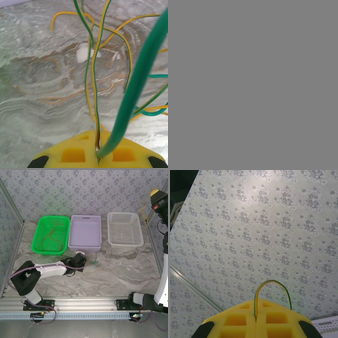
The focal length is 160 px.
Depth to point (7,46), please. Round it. 0.15 m
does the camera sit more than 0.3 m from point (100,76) No
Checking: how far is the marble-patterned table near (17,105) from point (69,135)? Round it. 0.05 m
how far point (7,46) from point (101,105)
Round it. 0.10 m
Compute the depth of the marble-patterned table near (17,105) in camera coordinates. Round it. 0.14 m
